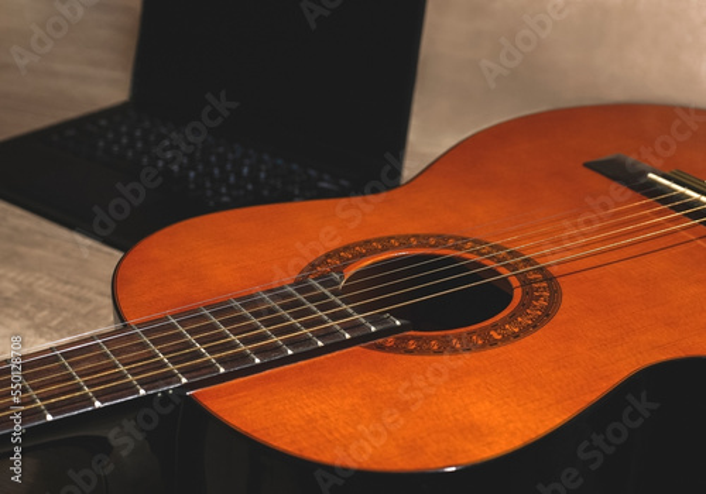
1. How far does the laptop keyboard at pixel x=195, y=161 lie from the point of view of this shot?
around 1.088 m
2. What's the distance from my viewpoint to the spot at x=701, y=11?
around 1.028 m
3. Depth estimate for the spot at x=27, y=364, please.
around 0.684 m
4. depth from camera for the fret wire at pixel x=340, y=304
around 0.752 m
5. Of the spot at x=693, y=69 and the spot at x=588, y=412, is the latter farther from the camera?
no
